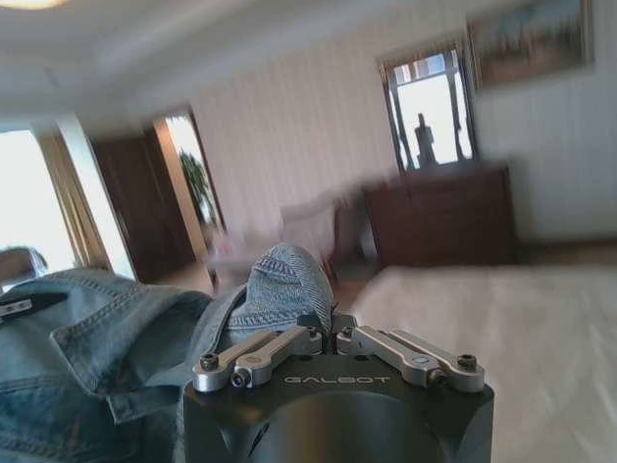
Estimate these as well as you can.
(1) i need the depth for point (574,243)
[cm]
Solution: about 321.5 cm
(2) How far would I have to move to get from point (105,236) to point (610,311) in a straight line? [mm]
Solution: about 4856 mm
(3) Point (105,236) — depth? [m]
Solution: about 4.641 m
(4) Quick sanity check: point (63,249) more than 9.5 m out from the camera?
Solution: no
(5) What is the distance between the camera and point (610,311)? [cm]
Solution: about 124.5 cm
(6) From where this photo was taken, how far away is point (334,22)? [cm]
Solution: about 352.9 cm
